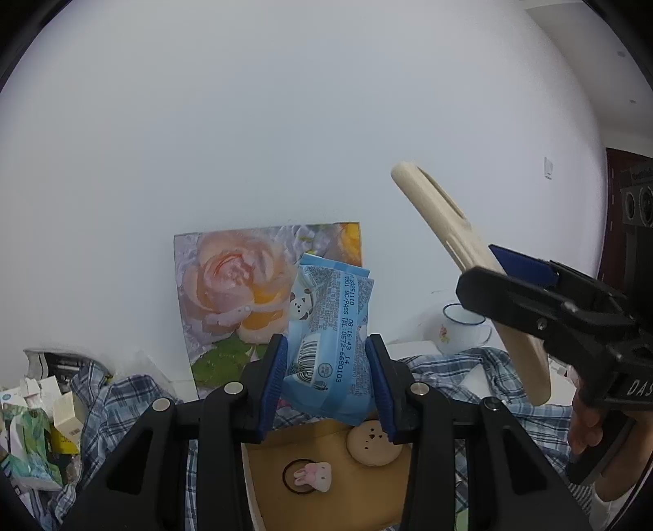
(1) A laser rangefinder at the camera fires one pulse that strikes both the pink rabbit at column 316, row 474 and the blue tissue pack at column 327, row 380. Does the reflection off the pink rabbit at column 316, row 474 come back later? Format: JSON
Solution: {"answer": "yes"}
(2) Assuming the blue tissue pack at column 327, row 380 and the round beige puff at column 368, row 445 were identical in real size, which would cover fewer pixels, the round beige puff at column 368, row 445 or the blue tissue pack at column 327, row 380? Format: JSON
Solution: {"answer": "the round beige puff"}
